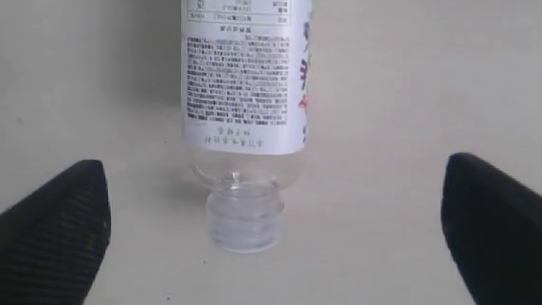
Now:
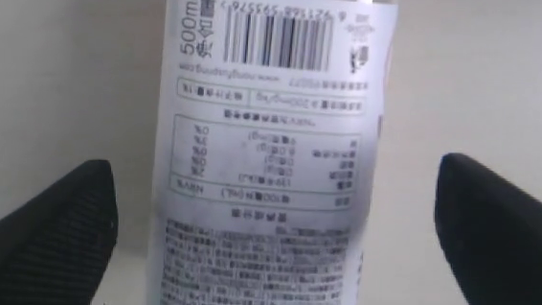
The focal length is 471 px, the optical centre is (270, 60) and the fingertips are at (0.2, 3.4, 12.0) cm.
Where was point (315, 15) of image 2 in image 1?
out of view
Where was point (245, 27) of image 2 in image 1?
out of view
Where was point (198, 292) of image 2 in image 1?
[206, 77]
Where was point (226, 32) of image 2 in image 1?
out of view
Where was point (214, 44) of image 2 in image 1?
out of view
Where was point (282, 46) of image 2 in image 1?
out of view
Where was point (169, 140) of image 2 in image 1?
out of view
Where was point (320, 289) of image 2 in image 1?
[273, 73]
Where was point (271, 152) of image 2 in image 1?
out of view
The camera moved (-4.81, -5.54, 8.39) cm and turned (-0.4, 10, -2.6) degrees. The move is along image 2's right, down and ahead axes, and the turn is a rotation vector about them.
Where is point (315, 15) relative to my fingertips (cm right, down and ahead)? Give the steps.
In image 1: out of view, so can't triangulate
Estimated depth ~ 11.2 cm
Right of the camera = (x - centre x) * depth / focal length = (315 - 270) * 11.2 / 471 = 1.1 cm
Down from the camera = (y - centre y) * depth / focal length = (15 - 60) * 11.2 / 471 = -1.1 cm
Offset = (right, down, depth) - fingertips = (1.1, -1.1, 11.2) - (0.2, 3.4, 12.0) = (0.9, -4.5, -0.8) cm
Is that point where the fingertips would close? no
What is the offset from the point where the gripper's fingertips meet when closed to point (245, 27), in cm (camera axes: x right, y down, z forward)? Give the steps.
In image 1: out of view, so can't triangulate
Estimated depth ~ 11.2 cm
Right of the camera = (x - centre x) * depth / focal length = (245 - 270) * 11.2 / 471 = -0.6 cm
Down from the camera = (y - centre y) * depth / focal length = (27 - 60) * 11.2 / 471 = -0.8 cm
Offset = (right, down, depth) - fingertips = (-0.6, -0.8, 11.2) - (0.2, 3.4, 12.0) = (-0.8, -4.2, -0.8) cm
Is that point where the fingertips would close? no
